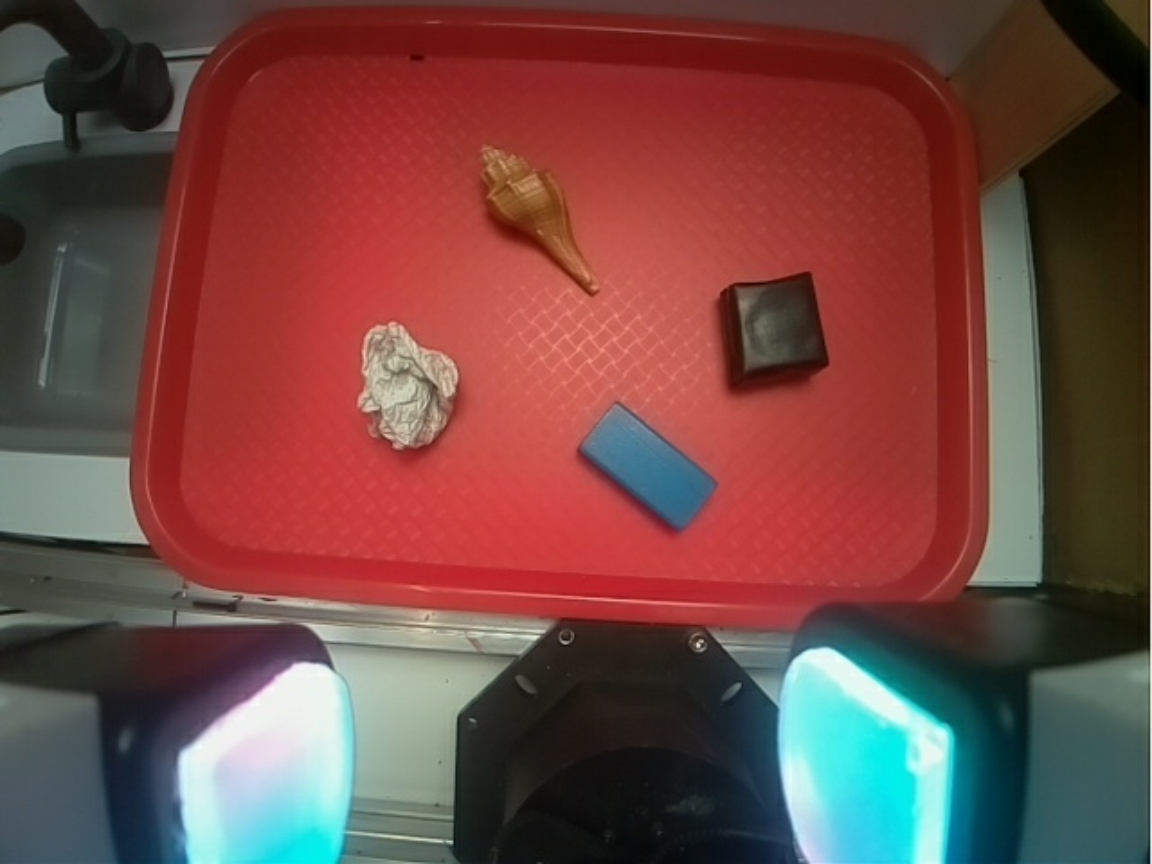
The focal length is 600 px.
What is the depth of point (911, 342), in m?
0.290
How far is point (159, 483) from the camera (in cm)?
28.8
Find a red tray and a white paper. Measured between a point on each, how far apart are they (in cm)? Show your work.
Red tray: at (216, 524), depth ≈ 29.4 cm
White paper: at (409, 384), depth ≈ 25.8 cm
Difference in the image plane ≈ 12.6 cm
Depth difference = 29.4 - 25.8 = 3.6 cm
Total distance = √(difference in the image plane² + depth difference²) = √(12.6² + 3.6²) = 13.1 cm
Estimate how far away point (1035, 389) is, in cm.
29.0
